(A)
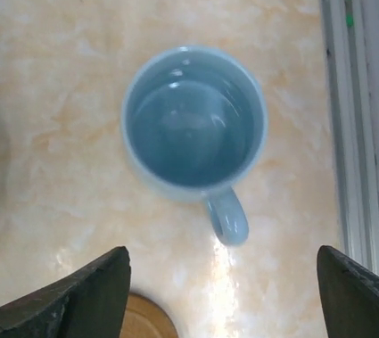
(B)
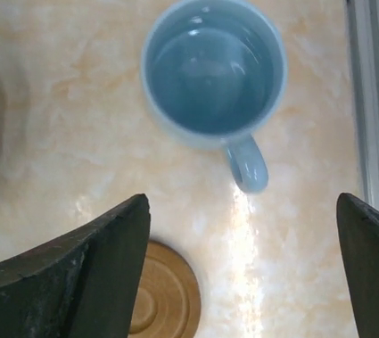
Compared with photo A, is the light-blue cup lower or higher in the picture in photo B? higher
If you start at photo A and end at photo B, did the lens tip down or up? down
